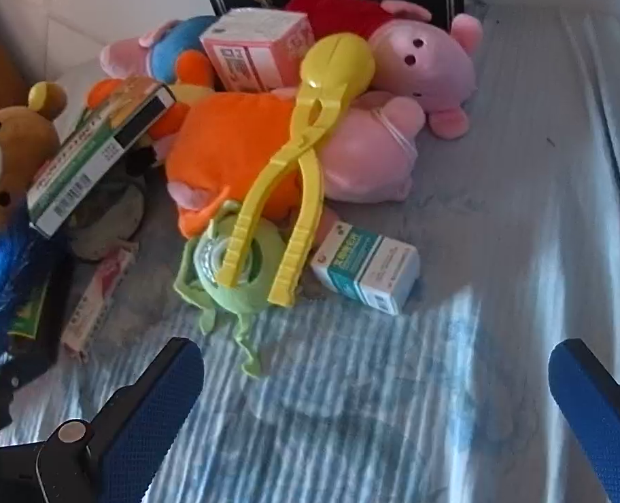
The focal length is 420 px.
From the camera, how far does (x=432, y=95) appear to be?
27.7 centimetres

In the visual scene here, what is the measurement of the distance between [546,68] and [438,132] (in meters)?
0.150

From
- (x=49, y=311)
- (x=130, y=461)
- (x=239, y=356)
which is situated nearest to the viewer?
(x=130, y=461)

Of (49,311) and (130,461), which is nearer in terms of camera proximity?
(130,461)

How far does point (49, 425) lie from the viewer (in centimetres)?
28.8

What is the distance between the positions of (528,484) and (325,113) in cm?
25.2

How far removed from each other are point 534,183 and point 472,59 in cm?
17.3

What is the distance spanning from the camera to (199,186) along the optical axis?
268 mm

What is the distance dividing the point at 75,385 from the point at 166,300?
0.115 metres

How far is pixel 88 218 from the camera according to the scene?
1.059 feet

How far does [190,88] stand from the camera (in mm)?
336

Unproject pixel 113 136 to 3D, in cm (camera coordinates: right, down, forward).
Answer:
(-14.0, -7.6, 26.3)

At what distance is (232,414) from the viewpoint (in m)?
0.258

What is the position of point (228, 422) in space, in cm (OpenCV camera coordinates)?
(-5.6, 11.1, 25.6)

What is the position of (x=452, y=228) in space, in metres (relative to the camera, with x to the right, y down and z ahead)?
(0.099, -0.016, 0.282)

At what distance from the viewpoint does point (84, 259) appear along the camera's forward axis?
35.7 cm

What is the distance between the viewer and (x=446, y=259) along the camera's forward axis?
0.891 feet

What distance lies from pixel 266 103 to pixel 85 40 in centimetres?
58.2

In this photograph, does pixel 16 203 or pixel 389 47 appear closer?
pixel 389 47

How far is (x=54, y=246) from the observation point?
30.7 cm

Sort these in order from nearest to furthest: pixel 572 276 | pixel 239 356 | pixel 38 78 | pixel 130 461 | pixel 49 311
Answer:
pixel 130 461 < pixel 572 276 < pixel 239 356 < pixel 49 311 < pixel 38 78

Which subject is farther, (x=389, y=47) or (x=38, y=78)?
(x=38, y=78)

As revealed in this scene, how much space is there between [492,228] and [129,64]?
0.403 metres
